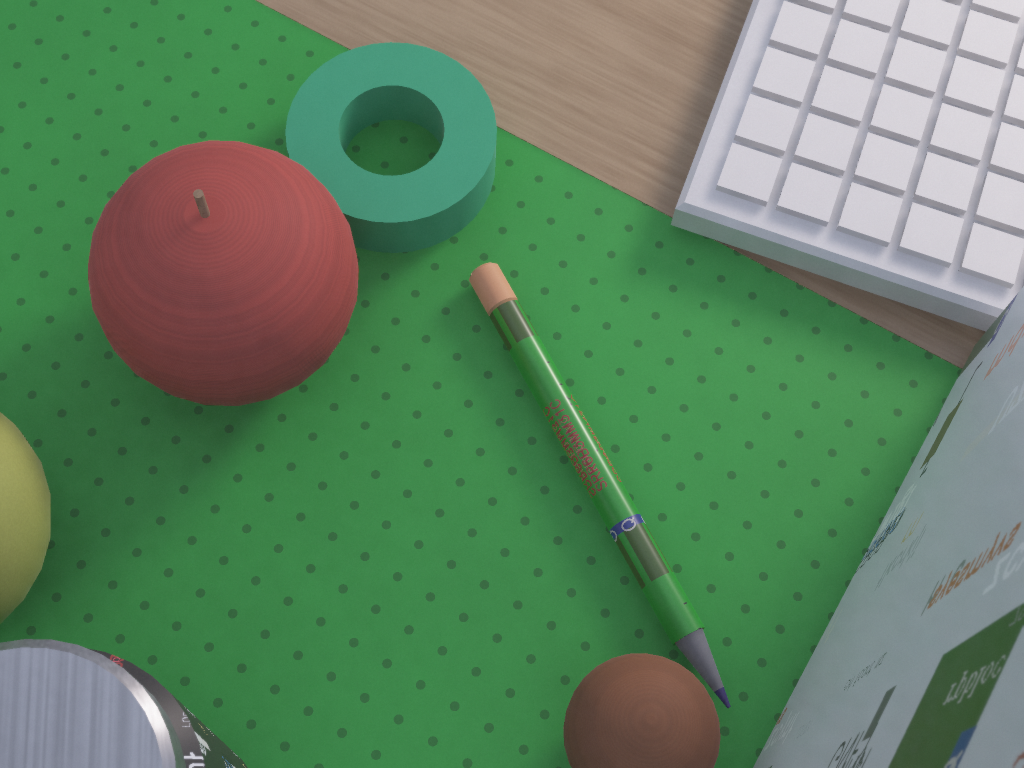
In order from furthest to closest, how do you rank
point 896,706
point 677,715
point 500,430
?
point 500,430, point 677,715, point 896,706

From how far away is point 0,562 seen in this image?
0.343m

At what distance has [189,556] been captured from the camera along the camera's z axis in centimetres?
39.3

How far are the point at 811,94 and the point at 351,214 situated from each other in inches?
5.89

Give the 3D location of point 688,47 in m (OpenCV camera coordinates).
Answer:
(0.058, -0.111, 0.463)

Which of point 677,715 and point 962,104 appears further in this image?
point 962,104

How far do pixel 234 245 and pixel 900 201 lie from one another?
0.657 feet

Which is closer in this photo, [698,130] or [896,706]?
[896,706]

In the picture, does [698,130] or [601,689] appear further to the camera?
[698,130]

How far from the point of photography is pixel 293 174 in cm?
37.5

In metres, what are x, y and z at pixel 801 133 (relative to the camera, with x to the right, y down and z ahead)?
(0.089, -0.077, 0.434)

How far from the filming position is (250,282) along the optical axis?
35.6 centimetres

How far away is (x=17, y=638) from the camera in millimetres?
382

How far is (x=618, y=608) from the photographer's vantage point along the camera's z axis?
1.283 ft

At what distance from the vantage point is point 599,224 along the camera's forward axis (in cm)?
43.7

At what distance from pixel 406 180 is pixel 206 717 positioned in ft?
0.537

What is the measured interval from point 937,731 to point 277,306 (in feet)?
0.706

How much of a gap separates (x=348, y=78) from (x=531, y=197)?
0.220 ft

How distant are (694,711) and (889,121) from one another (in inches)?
7.80

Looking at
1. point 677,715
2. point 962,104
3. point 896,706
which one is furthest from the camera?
point 962,104

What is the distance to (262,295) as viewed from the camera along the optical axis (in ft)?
1.173

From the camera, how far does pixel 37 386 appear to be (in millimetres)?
411

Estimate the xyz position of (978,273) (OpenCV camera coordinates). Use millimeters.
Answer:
(138, -33, 416)
